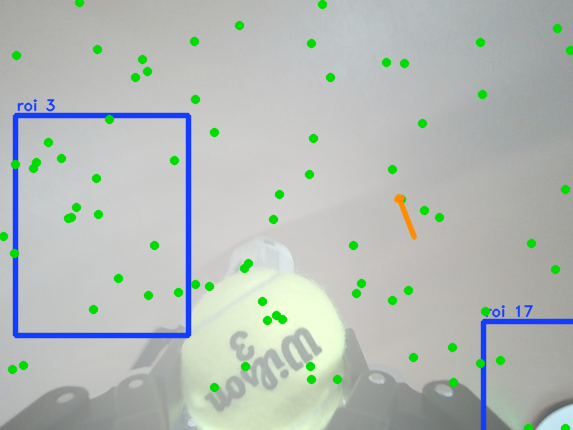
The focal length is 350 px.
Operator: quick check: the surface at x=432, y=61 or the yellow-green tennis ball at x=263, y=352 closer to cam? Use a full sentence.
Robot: Of the surface at x=432, y=61 and the yellow-green tennis ball at x=263, y=352, the shallower in depth is the yellow-green tennis ball at x=263, y=352.
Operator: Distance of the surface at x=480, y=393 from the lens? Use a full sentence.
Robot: The distance from the camera to the surface at x=480, y=393 comes out to 20.0 inches.
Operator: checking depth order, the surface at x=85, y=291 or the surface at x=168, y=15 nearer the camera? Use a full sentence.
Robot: In the comparison between the surface at x=85, y=291 and the surface at x=168, y=15, the closer to the camera is the surface at x=168, y=15.
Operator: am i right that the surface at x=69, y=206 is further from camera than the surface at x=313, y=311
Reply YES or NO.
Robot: YES
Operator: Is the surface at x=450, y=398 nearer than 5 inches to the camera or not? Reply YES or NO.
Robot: YES
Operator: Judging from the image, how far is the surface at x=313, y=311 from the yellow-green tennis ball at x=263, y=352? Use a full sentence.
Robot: Measured in 3D, the distance from the surface at x=313, y=311 to the yellow-green tennis ball at x=263, y=352 is 0.9 inches.
